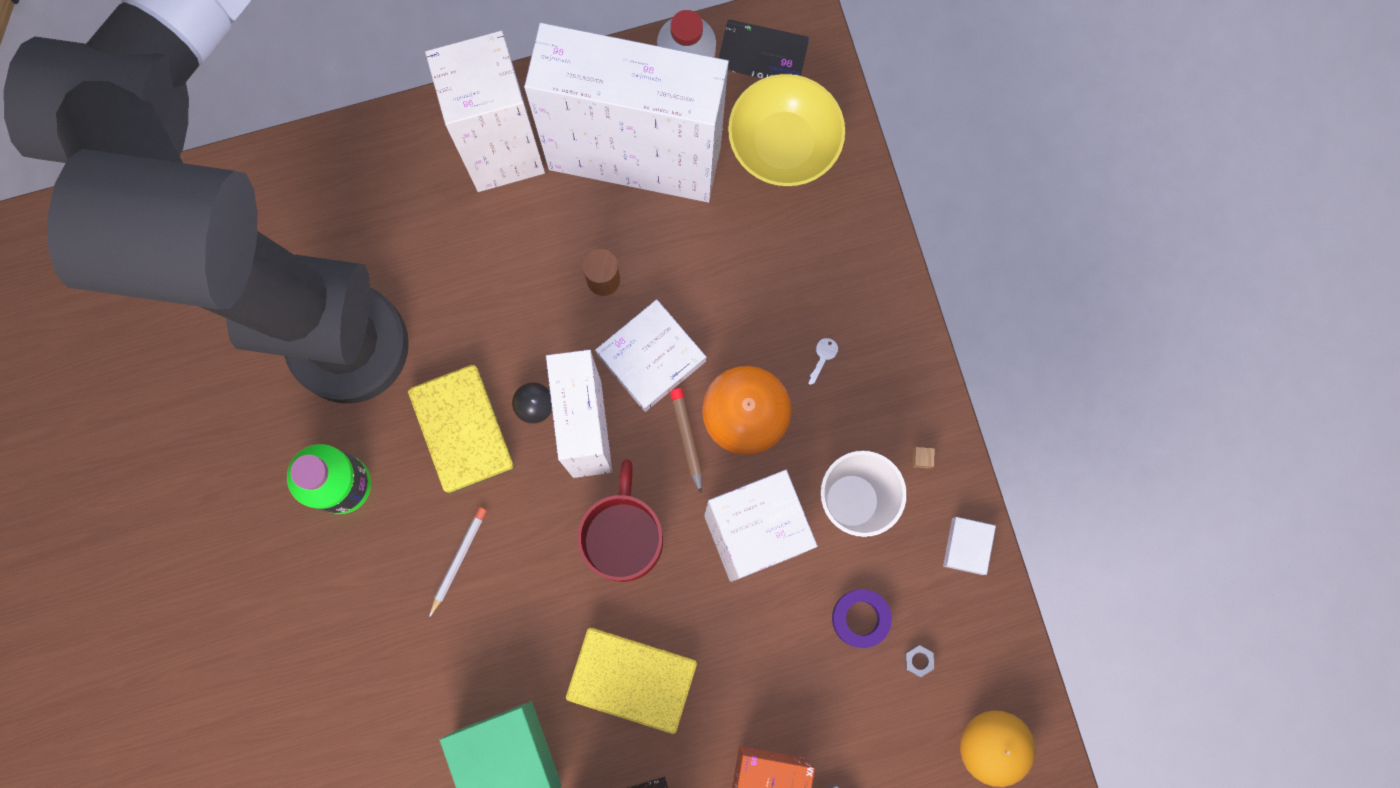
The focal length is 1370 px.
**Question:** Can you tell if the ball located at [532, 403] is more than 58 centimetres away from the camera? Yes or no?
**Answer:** Yes.

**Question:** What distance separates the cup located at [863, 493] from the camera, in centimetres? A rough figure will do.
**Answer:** Roughly 133 centimetres.

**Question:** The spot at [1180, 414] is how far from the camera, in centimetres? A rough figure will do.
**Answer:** Roughly 200 centimetres.

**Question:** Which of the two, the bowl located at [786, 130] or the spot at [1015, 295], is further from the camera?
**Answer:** The spot at [1015, 295].

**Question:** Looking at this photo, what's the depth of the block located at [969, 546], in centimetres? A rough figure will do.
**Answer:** Roughly 131 centimetres.

